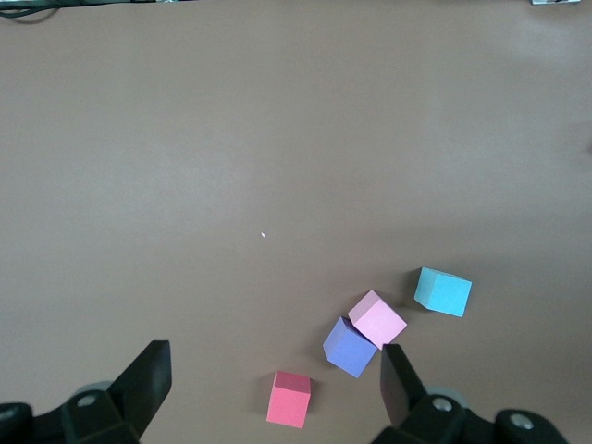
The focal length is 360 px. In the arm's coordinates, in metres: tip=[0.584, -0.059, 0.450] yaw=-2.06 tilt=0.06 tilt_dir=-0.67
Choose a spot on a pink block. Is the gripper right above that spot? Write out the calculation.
Pink block: at (375, 319)
Going straight down, the gripper lands at: (290, 255)
Gap right in the image ≈ 0.131 m
Gap up in the image ≈ -0.100 m
Image right, in the arm's axes = (cos(yaw), sin(yaw)) = (cos(-2.06), sin(-2.06)) = (-0.470, -0.883)
Image up, in the arm's axes = (-sin(yaw), cos(yaw)) = (0.883, -0.470)
Move = gap right × image right + gap up × image up = 0.131 × (-0.470, -0.883) + (-0.100) × (0.883, -0.470) = (-0.150, -0.069) m
Goal = tip + move = (0.584, -0.059) + (-0.150, -0.069) = (0.434, -0.128) m
Length of the move = √((-0.150)² + (-0.069)²) = 0.165 m
Lined up (within 0.02 m)? 0.165 ≥ 0.02, so no
